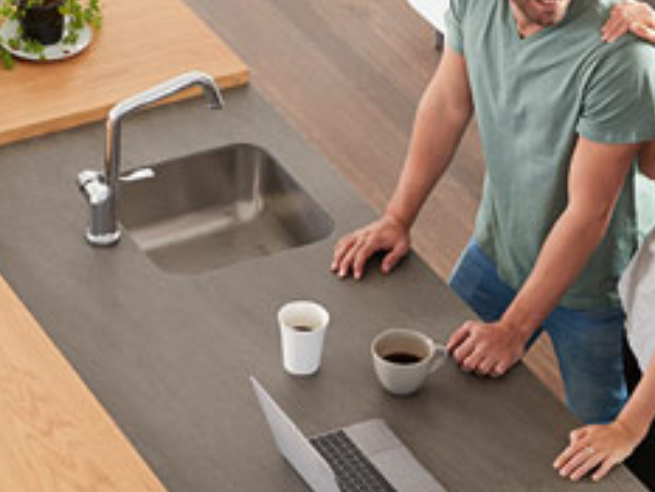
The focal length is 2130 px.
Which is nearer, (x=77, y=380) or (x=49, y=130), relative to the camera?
(x=77, y=380)

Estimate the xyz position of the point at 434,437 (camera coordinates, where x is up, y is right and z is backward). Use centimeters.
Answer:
(-30, 17, -330)

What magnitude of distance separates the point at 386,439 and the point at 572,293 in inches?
21.9

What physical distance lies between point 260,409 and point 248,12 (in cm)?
302

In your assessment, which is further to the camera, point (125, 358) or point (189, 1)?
point (189, 1)

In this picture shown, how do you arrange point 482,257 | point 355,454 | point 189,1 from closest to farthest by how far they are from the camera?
point 355,454
point 482,257
point 189,1

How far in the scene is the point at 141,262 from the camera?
368cm

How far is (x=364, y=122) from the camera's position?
226 inches

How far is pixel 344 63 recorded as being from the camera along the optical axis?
6004mm

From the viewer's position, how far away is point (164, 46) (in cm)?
425

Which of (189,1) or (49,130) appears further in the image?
(189,1)

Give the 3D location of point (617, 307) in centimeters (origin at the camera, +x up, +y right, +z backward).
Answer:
(-11, 50, -368)

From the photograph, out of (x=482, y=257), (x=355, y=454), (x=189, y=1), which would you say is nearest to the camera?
(x=355, y=454)

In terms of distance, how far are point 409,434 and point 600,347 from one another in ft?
1.74

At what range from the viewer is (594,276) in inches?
143

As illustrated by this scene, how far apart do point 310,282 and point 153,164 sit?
0.45 m

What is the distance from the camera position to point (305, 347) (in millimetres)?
3370

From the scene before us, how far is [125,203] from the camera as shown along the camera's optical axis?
3.93 metres

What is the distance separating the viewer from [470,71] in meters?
3.64

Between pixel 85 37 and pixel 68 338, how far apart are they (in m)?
0.93

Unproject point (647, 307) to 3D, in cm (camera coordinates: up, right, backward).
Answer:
(-10, 52, -343)

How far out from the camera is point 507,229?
145 inches

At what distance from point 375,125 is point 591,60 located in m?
2.41
